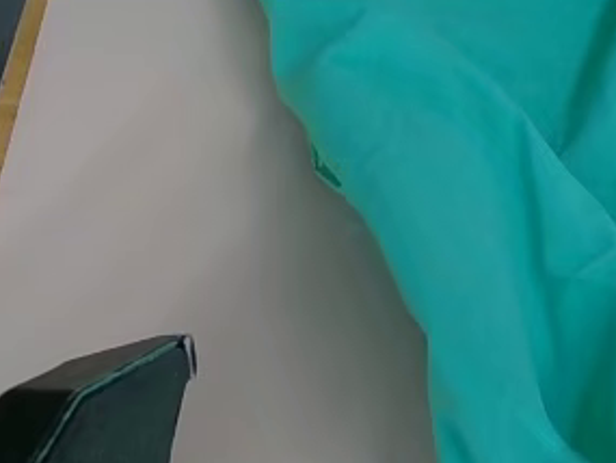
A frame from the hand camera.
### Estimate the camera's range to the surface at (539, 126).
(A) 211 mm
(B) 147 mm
(A)

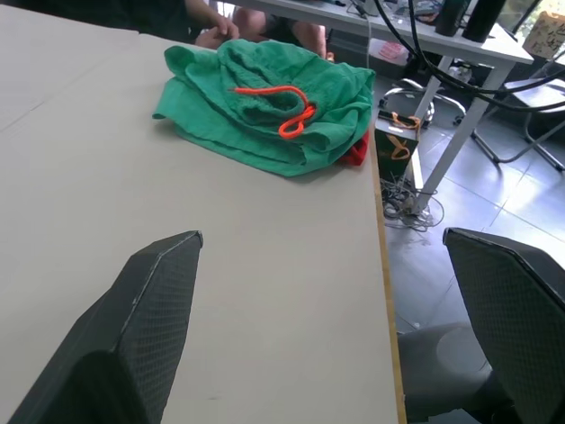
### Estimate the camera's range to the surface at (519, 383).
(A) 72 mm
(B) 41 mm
(A)

